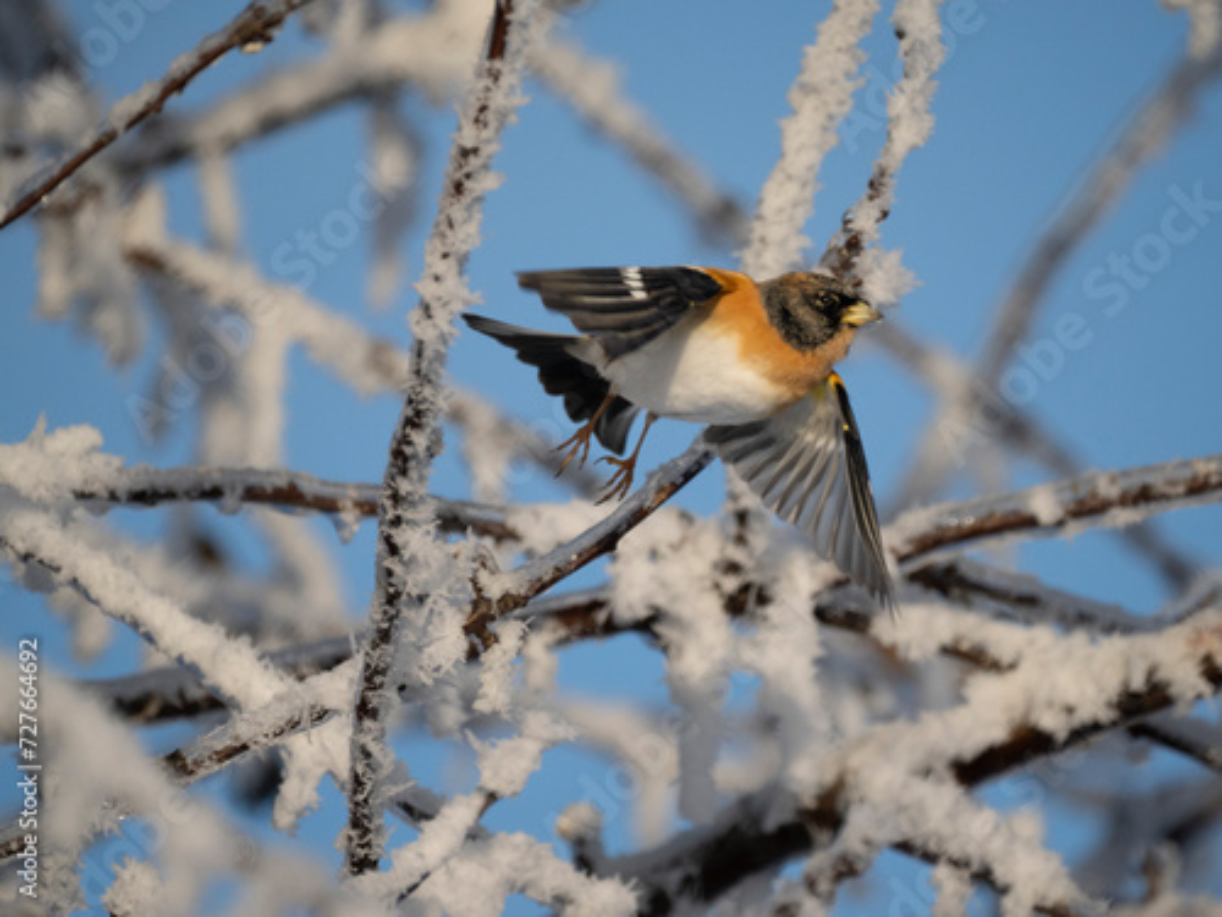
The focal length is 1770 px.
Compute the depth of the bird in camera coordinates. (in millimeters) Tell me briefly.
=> Looks like 578 millimeters.
